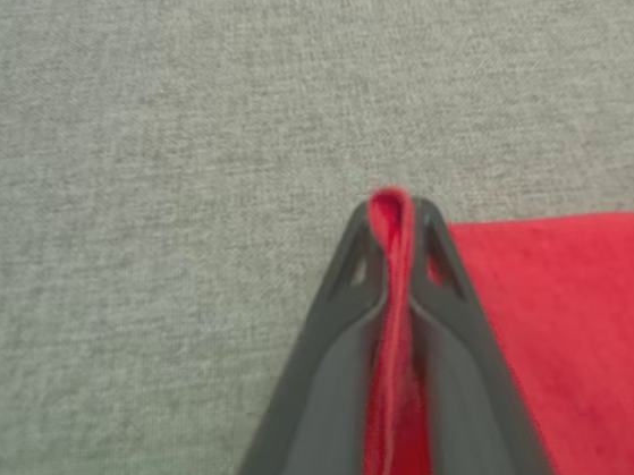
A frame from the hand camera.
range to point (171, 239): 108 millimeters
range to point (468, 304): 80 millimeters
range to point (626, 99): 114 millimeters
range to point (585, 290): 95 millimeters
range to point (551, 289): 96 millimeters
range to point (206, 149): 117 millimeters
